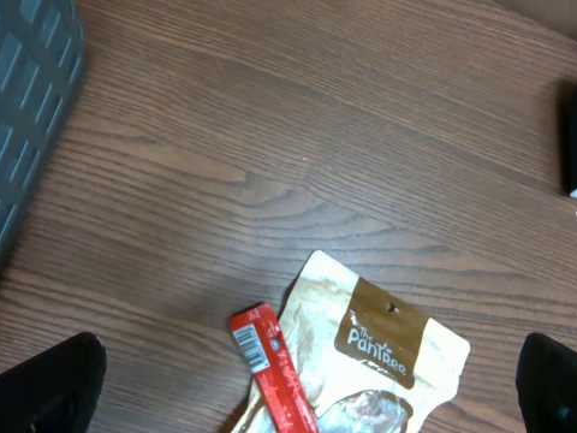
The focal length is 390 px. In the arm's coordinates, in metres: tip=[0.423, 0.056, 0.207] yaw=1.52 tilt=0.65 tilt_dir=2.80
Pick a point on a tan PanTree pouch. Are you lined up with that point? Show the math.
Tan PanTree pouch: at (379, 359)
Going straight down, the gripper lands at: (243, 303)
Offset right in the image ≈ 0.100 m
Offset up in the image ≈ -0.039 m
Image right, in the arm's axes = (cos(yaw), sin(yaw)) = (cos(1.52), sin(1.52)) = (0.051, 0.999)
Image up, in the arm's axes = (-sin(yaw), cos(yaw)) = (-0.999, 0.051)
Move = offset right × image right + offset up × image up = 0.100 × (0.051, 0.999) + (-0.039) × (-0.999, 0.051) = (0.044, 0.098) m
New position = tip + move = (0.423, 0.056) + (0.044, 0.098) = (0.467, 0.154) m
Distance to move = √(0.044² + 0.098²) = 0.107 m
Lined up (within 0.02 m)? 0.107 ≥ 0.02, so no
